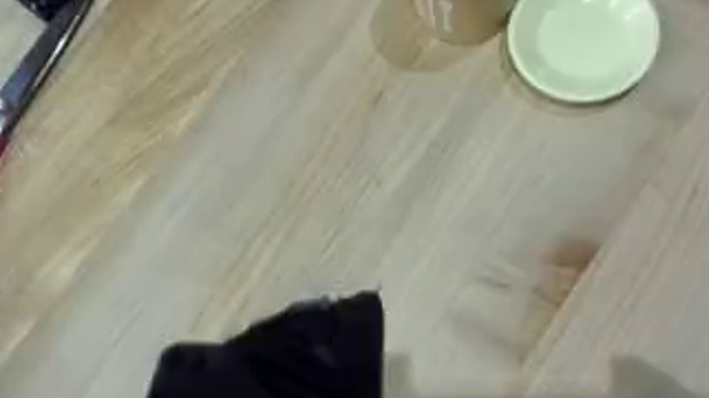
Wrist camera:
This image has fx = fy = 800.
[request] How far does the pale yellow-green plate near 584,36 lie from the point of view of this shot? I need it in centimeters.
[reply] approx. 43.9 cm
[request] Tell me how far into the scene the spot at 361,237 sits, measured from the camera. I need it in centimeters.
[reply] approx. 42.9 cm
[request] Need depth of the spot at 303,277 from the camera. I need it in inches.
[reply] approx. 16.8 in
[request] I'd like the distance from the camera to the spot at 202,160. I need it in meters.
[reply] approx. 0.456 m
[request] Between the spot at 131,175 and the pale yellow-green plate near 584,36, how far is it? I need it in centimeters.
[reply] approx. 26.1 cm
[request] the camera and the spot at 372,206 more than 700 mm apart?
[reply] no
